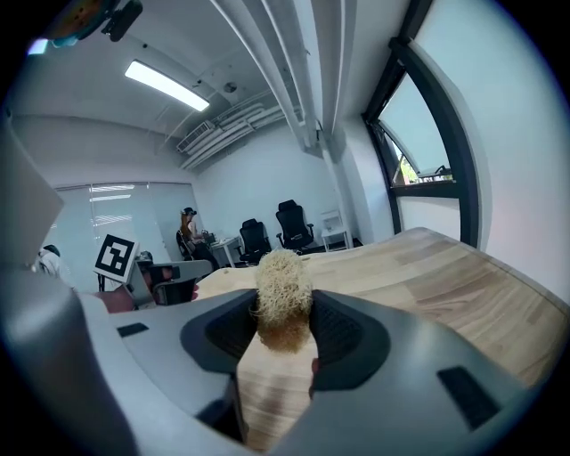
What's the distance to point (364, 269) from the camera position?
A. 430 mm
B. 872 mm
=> A
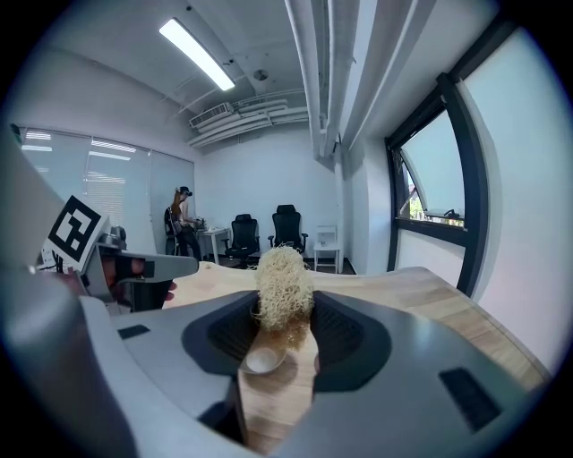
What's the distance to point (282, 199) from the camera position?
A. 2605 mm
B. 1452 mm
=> A
